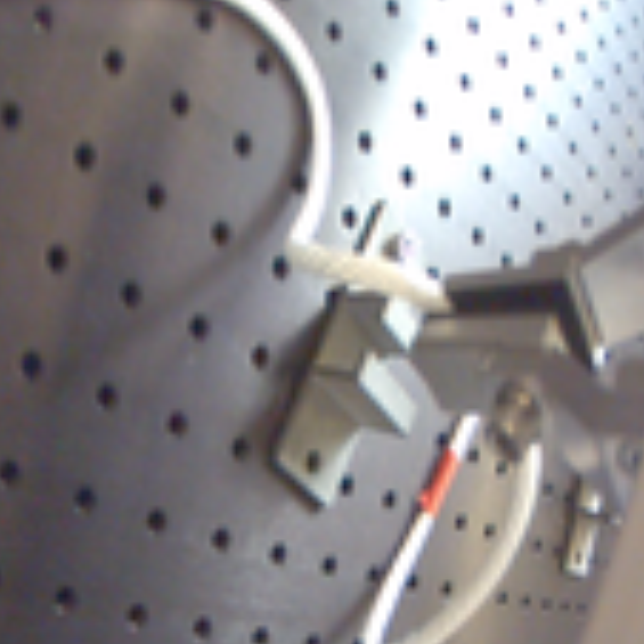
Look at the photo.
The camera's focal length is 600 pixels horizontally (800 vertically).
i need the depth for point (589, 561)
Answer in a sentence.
Relative to the camera, point (589, 561) sits at a depth of 360 mm.

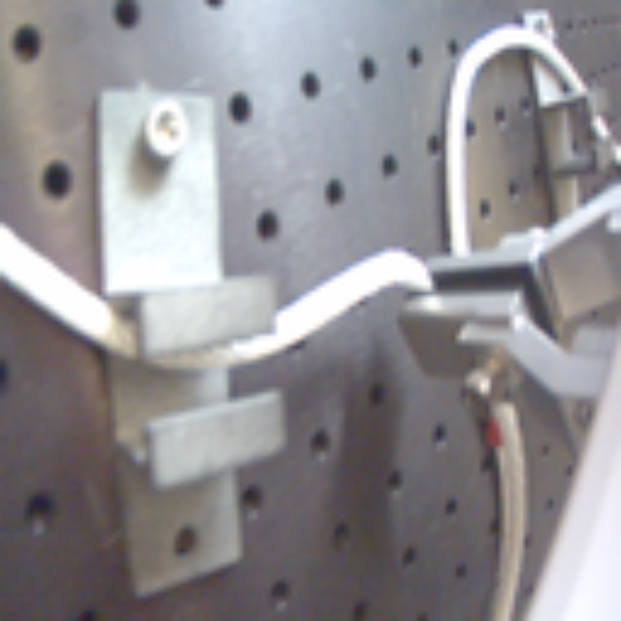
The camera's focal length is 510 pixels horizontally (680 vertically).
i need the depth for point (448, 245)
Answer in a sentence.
Relative to the camera, point (448, 245) sits at a depth of 182 mm.

